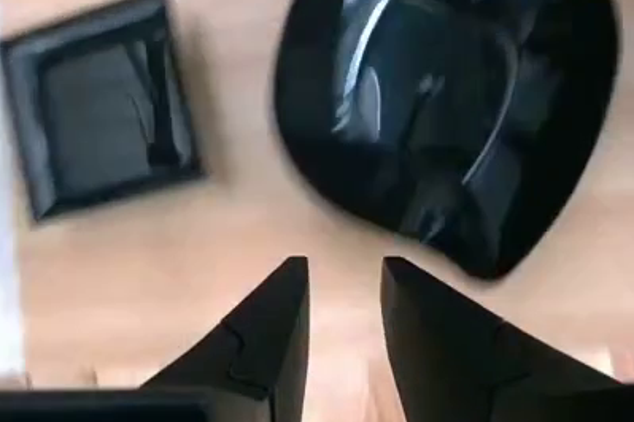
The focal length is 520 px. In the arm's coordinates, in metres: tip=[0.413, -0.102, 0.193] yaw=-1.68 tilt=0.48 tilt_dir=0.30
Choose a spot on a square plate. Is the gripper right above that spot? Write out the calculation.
Square plate: pixel (99, 102)
Going straight down, the gripper lands at: (367, 263)
Gap right in the image ≈ -0.085 m
Gap up in the image ≈ 0.052 m
Image right, in the arm's axes = (cos(yaw), sin(yaw)) = (cos(-1.68), sin(-1.68)) = (-0.109, -0.994)
Image up, in the arm's axes = (-sin(yaw), cos(yaw)) = (0.994, -0.109)
Move = gap right × image right + gap up × image up = -0.085 × (-0.109, -0.994) + 0.052 × (0.994, -0.109) = (0.061, 0.079) m
Target = tip + move = (0.413, -0.102) + (0.061, 0.079) = (0.474, -0.023) m
Length of the move = √(0.061² + 0.079²) = 0.100 m
Lined up (within 0.02 m)? 0.100 ≥ 0.02, so no
